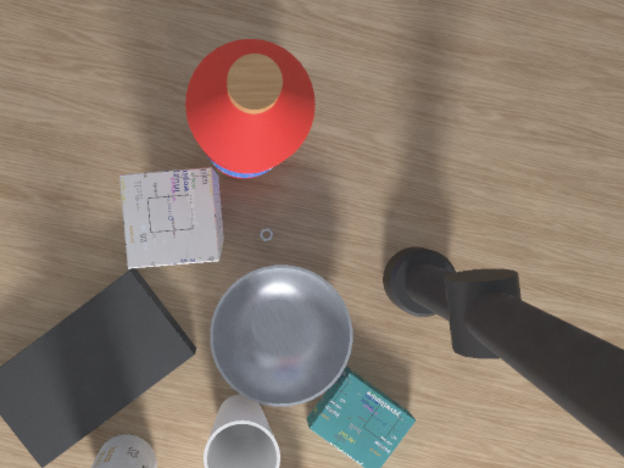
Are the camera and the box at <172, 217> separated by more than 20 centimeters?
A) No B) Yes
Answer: B
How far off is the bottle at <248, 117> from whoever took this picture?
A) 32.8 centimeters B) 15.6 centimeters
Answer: A
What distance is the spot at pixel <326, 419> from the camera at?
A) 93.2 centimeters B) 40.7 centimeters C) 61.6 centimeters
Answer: C
